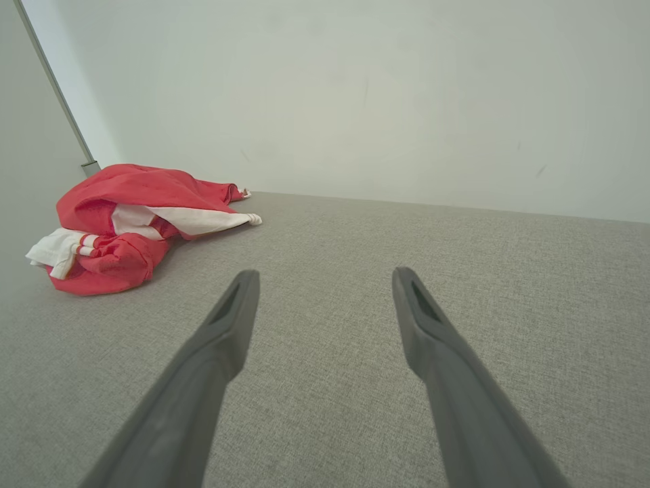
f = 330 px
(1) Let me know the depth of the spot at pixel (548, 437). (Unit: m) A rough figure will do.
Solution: Around 0.14 meters
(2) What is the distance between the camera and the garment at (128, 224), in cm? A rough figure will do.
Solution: Around 37 centimeters
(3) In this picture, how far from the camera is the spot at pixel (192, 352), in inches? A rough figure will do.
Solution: Around 3 inches
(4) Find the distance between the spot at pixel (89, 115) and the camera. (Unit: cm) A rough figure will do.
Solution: Around 107 centimeters
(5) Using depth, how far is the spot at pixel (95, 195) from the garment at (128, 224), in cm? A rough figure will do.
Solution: Around 4 centimeters
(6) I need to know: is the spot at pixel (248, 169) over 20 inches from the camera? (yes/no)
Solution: Yes
